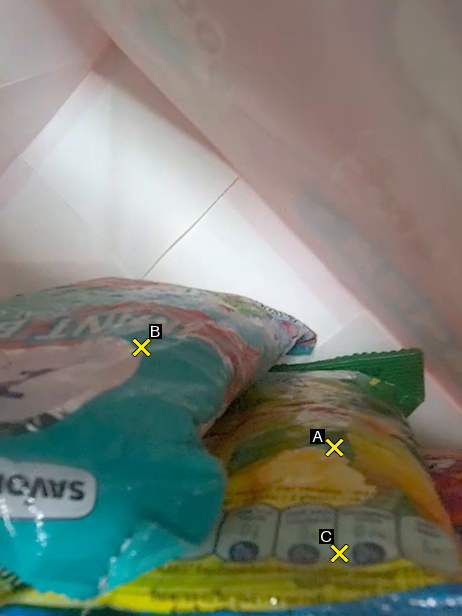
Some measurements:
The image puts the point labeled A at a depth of 10.9 cm.
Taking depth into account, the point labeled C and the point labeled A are 2.9 cm apart.
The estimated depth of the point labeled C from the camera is 8.3 cm.
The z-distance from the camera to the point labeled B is 9.9 cm.
